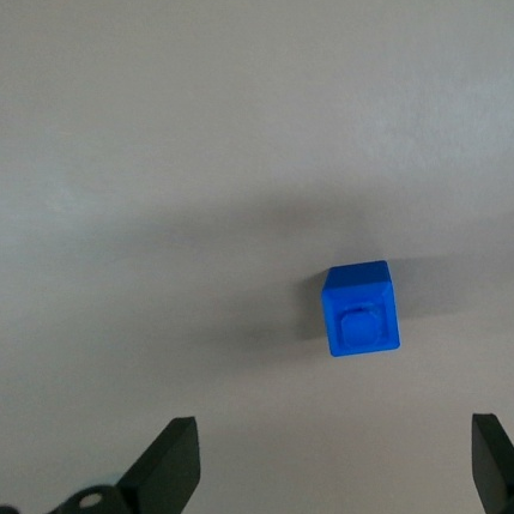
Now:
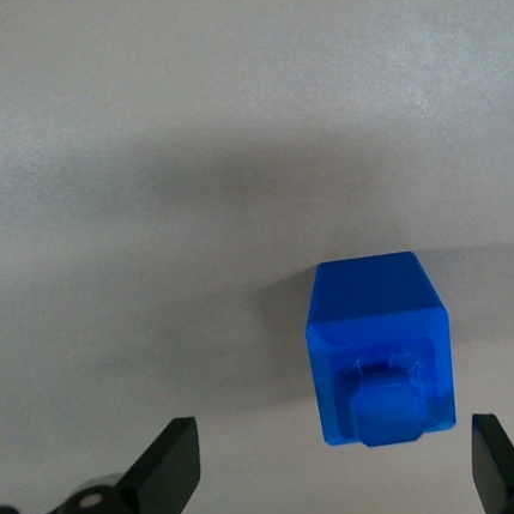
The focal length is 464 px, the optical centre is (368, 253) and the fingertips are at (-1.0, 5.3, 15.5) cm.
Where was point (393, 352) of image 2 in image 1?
[364, 303]
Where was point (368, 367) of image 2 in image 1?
[351, 309]
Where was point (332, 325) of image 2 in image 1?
[334, 290]
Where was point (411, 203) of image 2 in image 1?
[384, 232]
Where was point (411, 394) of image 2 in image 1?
[371, 320]
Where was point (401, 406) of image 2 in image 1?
[366, 328]
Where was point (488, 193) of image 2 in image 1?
[428, 226]
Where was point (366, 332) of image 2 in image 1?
[351, 293]
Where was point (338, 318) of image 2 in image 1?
[337, 286]
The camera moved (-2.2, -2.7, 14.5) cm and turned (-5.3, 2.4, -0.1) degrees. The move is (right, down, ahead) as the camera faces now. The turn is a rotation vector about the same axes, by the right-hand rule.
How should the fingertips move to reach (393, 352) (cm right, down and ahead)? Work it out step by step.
Match in image 1: (364, 303)
Lens distortion: small
Without the rotation = (364, 303) rotated by (5.3, -2.4, 0.1) degrees = (345, 260)
Disparity in y = 260 - 352 = -92 px
Pixels from centre = 260 - 253 = 7 px
Depth = (focal length * move down - pixels from centre * move ahead) / disparity = (464 * (-2.7) - 7 * 14.5) / (-92) = (-1252.8 - 101.5) / (-92) = -1354.3 / (-92) = 14.7 cm
Right of the camera = (x - centre x) * depth / focal length = (393 - 368) * 14.7 / 464 = 0.8 cm
Down from the camera = (y - centre y) * depth / focal length = (352 - 253) * 14.7 / 464 = 3.1 cm
From the fingertips = (right, down, depth) - fingertips = (0.8, 3.1, 14.7) - (-1.0, 5.3, 15.5) = (1.8, -2.2, -0.8) cm
Is that point where the fingertips would close? no
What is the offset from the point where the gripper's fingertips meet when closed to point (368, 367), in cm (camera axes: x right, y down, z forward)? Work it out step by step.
Match in image 1: (351, 309)
Lens distortion: small
Without the rotation = (351, 309) rotated by (5.3, -2.4, 0.1) degrees = (332, 266)
Disparity in y = 266 - 367 = -101 px
Pixels from centre = 266 - 253 = 13 px
Depth = (focal length * move down - pixels from centre * move ahead) / disparity = (464 * (-2.7) - 13 * 14.5) / (-101) = (-1252.8 - 188.5) / (-101) = -1441.3 / (-101) = 14.3 cm
Right of the camera = (x - centre x) * depth / focal length = (368 - 368) * 14.3 / 464 = 0.0 cm
Down from the camera = (y - centre y) * depth / focal length = (367 - 253) * 14.3 / 464 = 3.5 cm
From the fingertips = (right, down, depth) - fingertips = (0.0, 3.5, 14.3) - (-1.0, 5.3, 15.5) = (1.0, -1.8, -1.2) cm
Is that point where the fingertips would close? no
